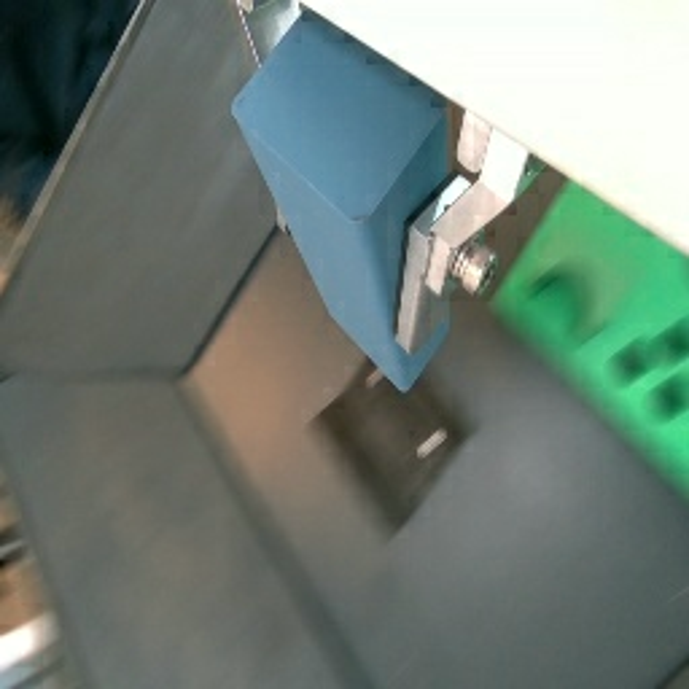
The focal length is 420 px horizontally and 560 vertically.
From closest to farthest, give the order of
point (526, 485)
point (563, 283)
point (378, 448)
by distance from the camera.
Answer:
1. point (563, 283)
2. point (526, 485)
3. point (378, 448)

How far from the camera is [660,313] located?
0.32 metres

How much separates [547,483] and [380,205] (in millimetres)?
359

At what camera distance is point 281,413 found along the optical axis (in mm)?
497

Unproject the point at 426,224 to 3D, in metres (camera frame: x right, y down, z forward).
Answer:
(0.024, -0.024, 0.112)

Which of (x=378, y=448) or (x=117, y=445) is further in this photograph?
(x=117, y=445)

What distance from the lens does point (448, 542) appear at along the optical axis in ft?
1.36

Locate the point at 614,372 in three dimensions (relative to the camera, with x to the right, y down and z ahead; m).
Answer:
(0.220, 0.017, 0.329)

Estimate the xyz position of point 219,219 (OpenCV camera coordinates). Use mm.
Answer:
(-139, -111, 496)

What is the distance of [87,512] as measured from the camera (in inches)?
18.02

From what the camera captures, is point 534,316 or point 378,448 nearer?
point 534,316

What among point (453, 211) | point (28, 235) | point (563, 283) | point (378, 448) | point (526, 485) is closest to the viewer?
point (453, 211)

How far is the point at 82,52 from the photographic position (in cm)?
70.6

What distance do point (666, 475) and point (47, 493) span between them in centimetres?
60.9

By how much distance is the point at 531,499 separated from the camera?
390 millimetres

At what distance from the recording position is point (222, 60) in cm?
44.8

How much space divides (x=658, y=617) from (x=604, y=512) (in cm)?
7.0

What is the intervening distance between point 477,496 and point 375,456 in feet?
0.34

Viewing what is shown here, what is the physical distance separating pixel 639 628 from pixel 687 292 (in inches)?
8.38

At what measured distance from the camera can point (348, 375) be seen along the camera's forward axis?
0.47 meters

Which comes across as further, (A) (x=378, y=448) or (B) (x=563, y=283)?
(A) (x=378, y=448)

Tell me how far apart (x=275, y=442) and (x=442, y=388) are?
20.0 cm

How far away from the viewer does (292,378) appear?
495mm
